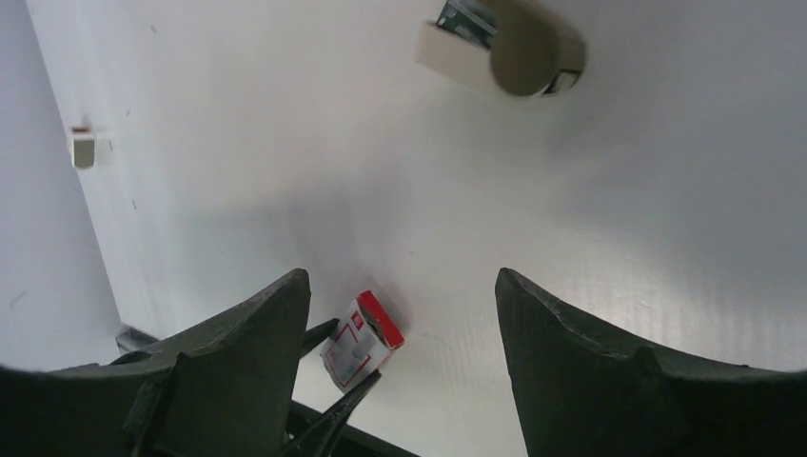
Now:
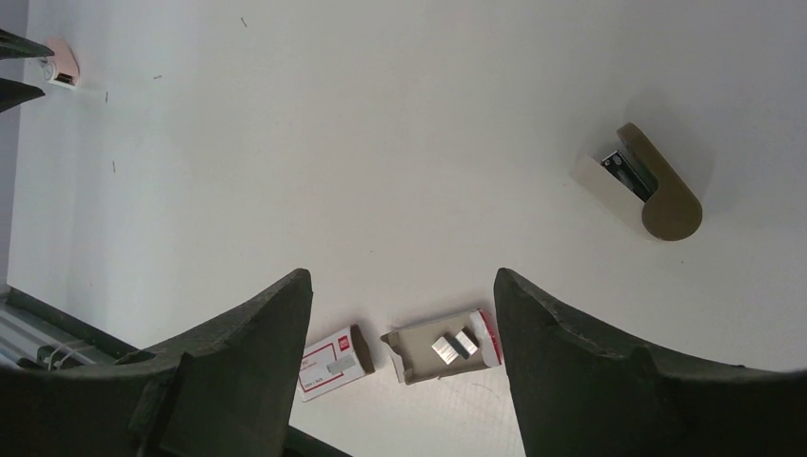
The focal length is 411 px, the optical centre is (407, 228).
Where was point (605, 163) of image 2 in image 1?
[440, 23]
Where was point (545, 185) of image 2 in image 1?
[415, 80]
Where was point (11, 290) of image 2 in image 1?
[130, 328]
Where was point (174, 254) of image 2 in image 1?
[189, 268]
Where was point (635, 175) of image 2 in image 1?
[474, 22]
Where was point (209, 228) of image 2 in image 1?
[200, 237]
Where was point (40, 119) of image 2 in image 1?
[89, 182]
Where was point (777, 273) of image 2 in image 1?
[719, 86]
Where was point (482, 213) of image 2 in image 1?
[371, 141]
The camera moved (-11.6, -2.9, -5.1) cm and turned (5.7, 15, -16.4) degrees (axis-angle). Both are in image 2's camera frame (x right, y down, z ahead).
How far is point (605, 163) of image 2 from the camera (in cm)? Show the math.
Match in image 1: (440, 23)
Lens distortion: small
Corrected for the turn = (440, 23) rotated by (-5.7, -15, 16.4) degrees = (383, 74)
Parallax in x = 383 - 605 = -222 px
Pixels from centre = 383 - 407 = -24 px
Depth = (focal length * move right - pixels from centre * move ahead) / parallax = (411 * (-11.6) - (-24) * (-5.1)) / (-222) = (-4767.6 - 122.4) / (-222) = -4890 / (-222) = 22.0 cm
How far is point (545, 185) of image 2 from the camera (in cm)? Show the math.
Match in image 1: (415, 80)
Lens distortion: small
Corrected for the turn = (415, 80) rotated by (-5.7, -15, 16.4) degrees = (344, 115)
Parallax in x = 344 - 545 = -201 px
Pixels from centre = 344 - 407 = -63 px
Depth = (focal length * move right - pixels from centre * move ahead) / parallax = (411 * (-11.6) - (-63) * (-5.1)) / (-201) = (-4767.6 - 321.3) / (-201) = -5088.9 / (-201) = 25.3 cm
